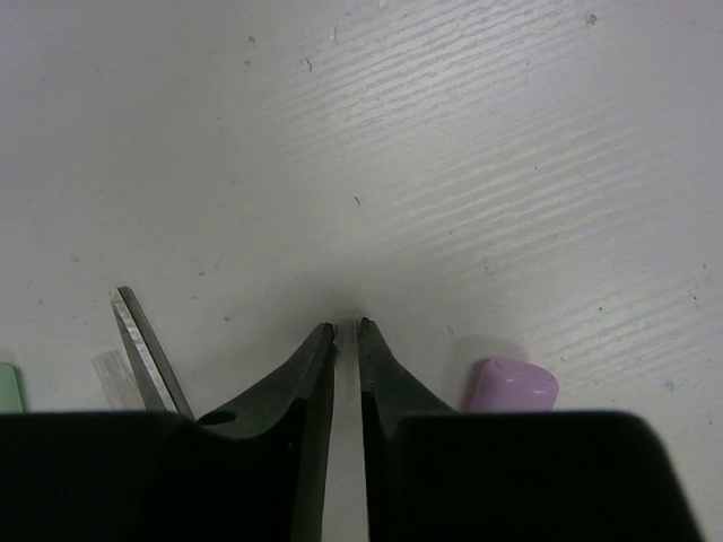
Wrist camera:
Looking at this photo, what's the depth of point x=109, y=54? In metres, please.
0.14 metres
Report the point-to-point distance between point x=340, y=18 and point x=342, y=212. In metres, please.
0.06 metres
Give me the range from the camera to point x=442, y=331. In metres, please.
0.15 metres
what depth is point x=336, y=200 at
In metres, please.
0.14 metres
